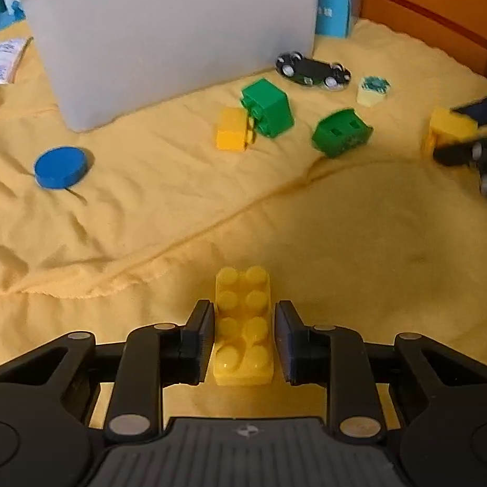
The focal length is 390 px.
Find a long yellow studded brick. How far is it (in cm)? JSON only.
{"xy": [244, 295], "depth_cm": 14.6}
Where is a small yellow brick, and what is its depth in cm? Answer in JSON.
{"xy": [233, 129], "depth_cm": 25.2}
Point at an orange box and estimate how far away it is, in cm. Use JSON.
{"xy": [443, 2], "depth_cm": 32.8}
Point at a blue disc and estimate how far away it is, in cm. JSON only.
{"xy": [60, 166], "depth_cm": 24.4}
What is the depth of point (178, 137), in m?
0.267
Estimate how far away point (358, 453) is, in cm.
5.3
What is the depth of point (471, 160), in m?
0.183
